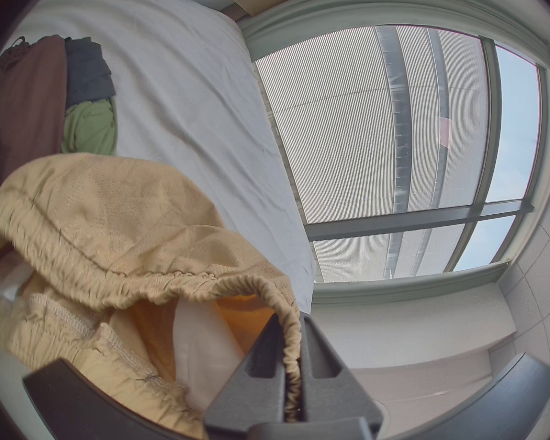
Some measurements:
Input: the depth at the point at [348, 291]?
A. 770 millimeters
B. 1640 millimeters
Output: B. 1640 millimeters
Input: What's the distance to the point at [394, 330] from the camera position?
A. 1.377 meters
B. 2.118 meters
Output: A. 1.377 meters
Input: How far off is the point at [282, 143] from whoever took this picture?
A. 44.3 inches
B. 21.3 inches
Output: A. 44.3 inches
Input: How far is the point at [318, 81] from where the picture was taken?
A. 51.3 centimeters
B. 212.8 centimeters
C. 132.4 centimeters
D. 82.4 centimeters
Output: D. 82.4 centimeters
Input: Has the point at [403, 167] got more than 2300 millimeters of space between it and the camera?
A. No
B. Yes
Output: A. No
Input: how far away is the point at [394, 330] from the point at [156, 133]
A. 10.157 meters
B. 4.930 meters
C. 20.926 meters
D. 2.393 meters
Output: D. 2.393 meters
